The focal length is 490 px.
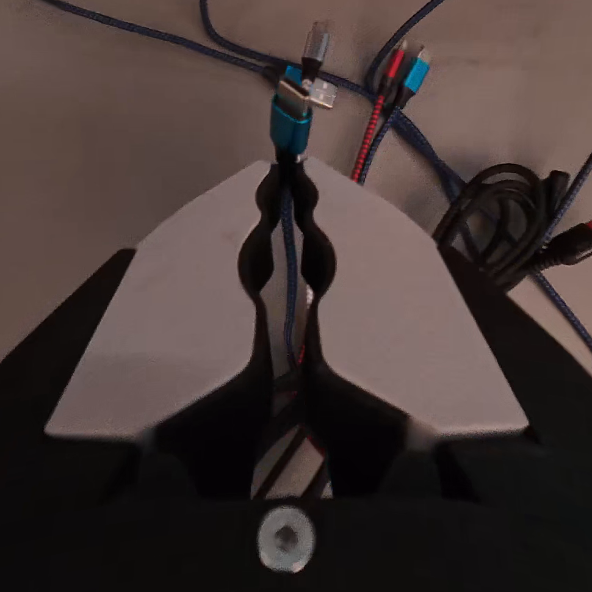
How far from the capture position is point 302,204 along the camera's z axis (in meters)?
0.123

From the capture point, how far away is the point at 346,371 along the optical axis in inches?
2.98

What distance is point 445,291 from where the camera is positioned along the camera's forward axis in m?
0.088

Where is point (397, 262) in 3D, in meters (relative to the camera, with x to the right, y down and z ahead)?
(0.019, -0.007, 0.094)

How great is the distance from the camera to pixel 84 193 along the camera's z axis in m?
0.232

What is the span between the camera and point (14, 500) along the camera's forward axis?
0.207ft

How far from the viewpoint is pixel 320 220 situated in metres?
0.103

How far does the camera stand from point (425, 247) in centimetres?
9.6

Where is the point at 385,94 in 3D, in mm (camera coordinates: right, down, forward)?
(42, -94, 213)

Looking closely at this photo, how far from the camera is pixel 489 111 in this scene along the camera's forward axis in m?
0.222

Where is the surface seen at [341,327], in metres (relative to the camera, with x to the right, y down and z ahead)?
(0.008, 0.004, 0.082)

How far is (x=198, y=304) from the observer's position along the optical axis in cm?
8.6
